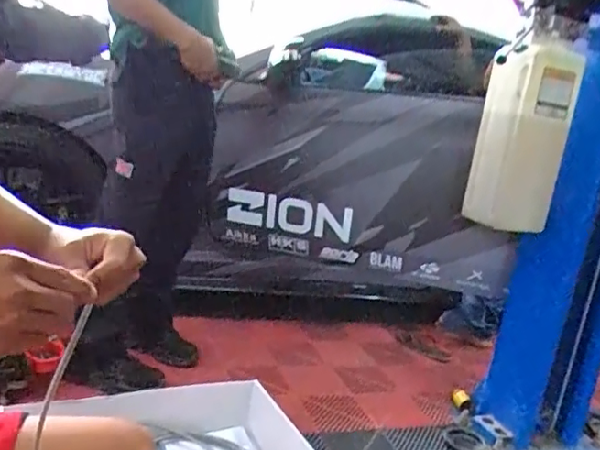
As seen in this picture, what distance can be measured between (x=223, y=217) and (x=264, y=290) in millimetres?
352

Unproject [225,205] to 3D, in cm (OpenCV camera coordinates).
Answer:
(-28.3, -7.3, 215.4)

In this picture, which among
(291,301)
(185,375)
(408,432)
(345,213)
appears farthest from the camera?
(291,301)

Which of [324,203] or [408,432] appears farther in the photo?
[324,203]

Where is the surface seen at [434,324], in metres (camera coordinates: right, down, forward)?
(0.563, 0.417, 2.360)

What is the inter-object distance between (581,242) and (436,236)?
476mm

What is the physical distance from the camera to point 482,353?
2.31m

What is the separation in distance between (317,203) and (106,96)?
784 millimetres

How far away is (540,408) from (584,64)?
1.01 metres

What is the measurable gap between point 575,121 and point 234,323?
134.6 centimetres

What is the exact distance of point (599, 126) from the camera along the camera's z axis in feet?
5.05

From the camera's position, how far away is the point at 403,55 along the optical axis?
8.976 feet

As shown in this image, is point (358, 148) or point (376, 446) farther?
point (358, 148)

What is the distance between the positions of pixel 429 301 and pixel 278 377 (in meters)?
0.74

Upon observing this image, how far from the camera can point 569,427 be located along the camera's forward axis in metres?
1.74

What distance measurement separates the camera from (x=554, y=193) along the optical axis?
1.61 m

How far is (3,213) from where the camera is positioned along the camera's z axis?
2.293ft

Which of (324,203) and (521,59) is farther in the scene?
(324,203)

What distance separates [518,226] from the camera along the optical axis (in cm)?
163.5

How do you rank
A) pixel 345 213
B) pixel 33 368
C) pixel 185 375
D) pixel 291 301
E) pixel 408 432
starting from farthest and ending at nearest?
pixel 291 301, pixel 345 213, pixel 185 375, pixel 408 432, pixel 33 368

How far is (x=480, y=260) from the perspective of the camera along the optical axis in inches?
75.07

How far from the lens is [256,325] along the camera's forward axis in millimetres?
2153

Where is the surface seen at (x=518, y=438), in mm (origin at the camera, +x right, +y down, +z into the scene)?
(680, 663, 1752)
